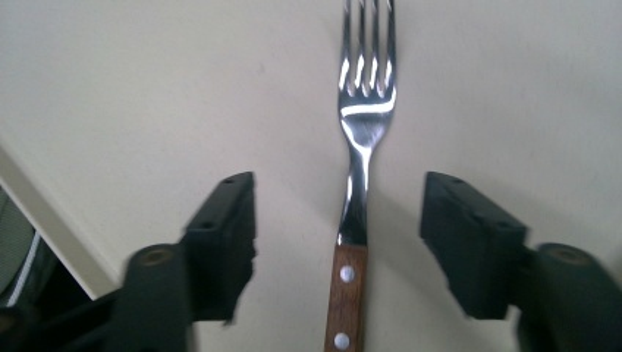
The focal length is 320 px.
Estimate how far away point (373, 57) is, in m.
0.140
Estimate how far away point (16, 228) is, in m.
0.214
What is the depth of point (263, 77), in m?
0.154
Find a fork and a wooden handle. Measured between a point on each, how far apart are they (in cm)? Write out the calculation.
Fork: at (368, 96), depth ≈ 14.0 cm
Wooden handle: at (344, 323), depth ≈ 13.4 cm
Gap in the image plane ≈ 9.8 cm
Depth gap = 14.0 - 13.4 = 0.6 cm
Total distance = √(gap in the image plane² + depth gap²) = √(9.8² + 0.6²) = 9.8 cm
